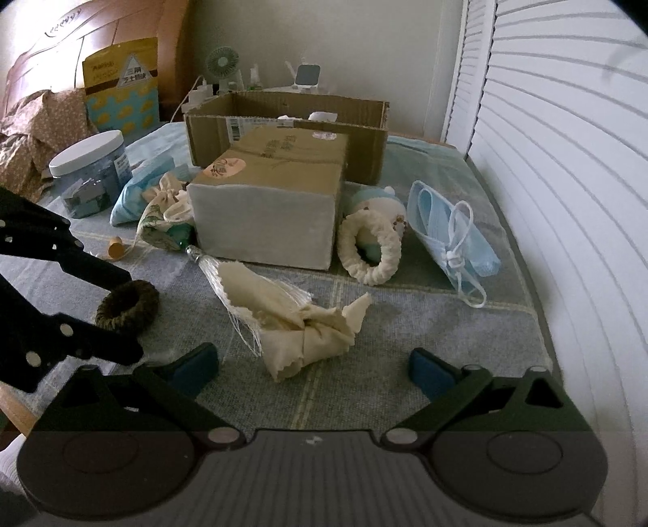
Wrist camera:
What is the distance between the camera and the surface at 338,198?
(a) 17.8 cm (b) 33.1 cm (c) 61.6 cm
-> (a)
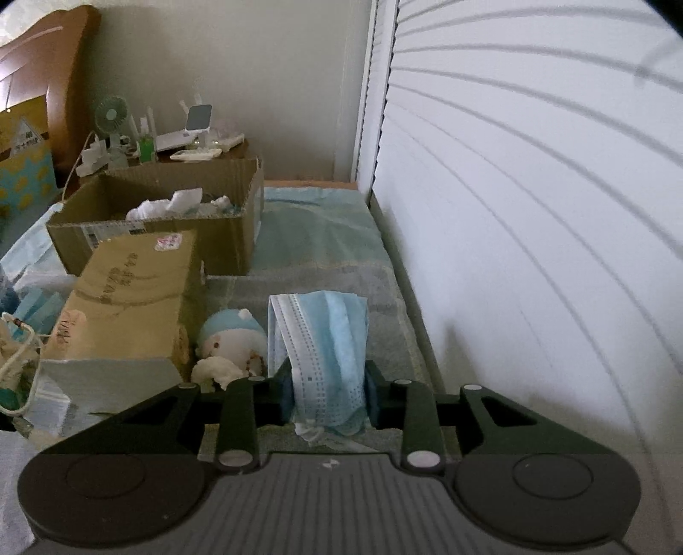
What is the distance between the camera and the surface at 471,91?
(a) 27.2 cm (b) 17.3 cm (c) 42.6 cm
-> (b)
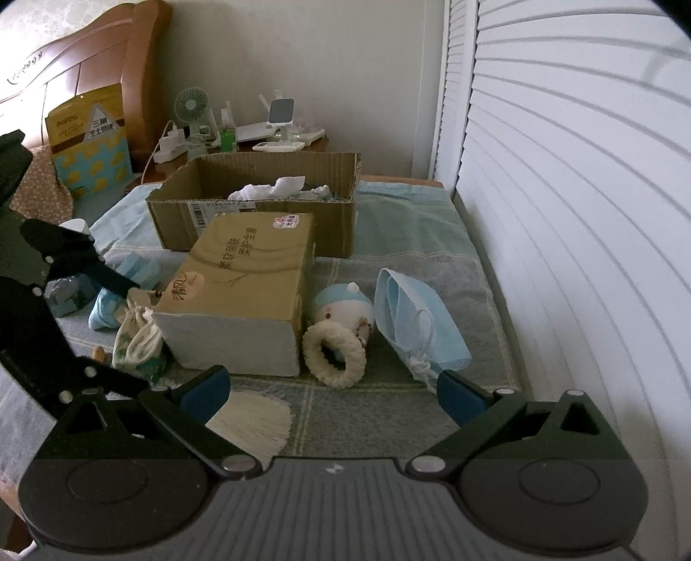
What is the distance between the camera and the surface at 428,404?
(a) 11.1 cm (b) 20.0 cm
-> (b)
